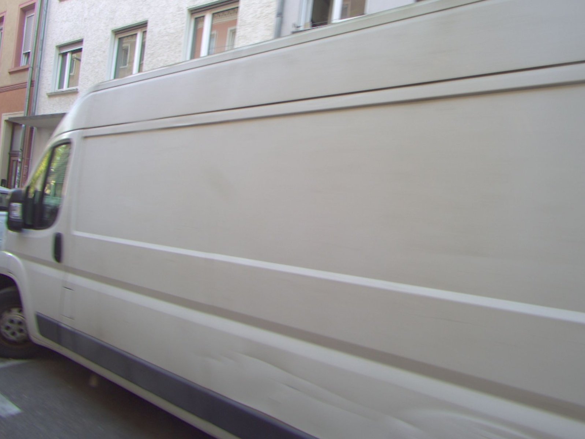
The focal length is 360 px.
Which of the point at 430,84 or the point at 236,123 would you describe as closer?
the point at 430,84

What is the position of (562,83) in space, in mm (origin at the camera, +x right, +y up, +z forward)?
(856, 415, 1136)

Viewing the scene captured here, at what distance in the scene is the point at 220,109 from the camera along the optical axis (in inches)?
77.0

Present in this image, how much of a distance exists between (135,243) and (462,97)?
1919 mm

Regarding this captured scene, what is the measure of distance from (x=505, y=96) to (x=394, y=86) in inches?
13.2

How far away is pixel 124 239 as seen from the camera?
91.2 inches

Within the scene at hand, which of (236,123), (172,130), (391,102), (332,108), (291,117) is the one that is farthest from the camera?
(172,130)

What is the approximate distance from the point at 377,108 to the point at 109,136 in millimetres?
1986

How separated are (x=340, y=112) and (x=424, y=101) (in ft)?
0.98

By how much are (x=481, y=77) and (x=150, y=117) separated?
6.19ft

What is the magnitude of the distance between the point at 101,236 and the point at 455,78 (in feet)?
7.52

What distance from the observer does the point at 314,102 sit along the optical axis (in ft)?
5.42

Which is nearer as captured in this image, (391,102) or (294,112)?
(391,102)

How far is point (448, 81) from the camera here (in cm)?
111

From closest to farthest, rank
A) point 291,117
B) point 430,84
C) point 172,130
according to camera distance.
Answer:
point 430,84 < point 291,117 < point 172,130

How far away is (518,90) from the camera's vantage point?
1.00 metres

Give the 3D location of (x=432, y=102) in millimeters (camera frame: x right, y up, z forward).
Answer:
(436, 352, 1126)

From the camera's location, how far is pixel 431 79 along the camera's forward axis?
1108mm

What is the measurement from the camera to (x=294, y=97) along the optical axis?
1.57m

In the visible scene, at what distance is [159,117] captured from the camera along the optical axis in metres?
2.22

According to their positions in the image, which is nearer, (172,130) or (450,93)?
(450,93)

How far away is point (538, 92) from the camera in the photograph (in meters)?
1.18

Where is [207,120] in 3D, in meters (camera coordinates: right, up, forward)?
(-0.46, 0.52, 1.99)
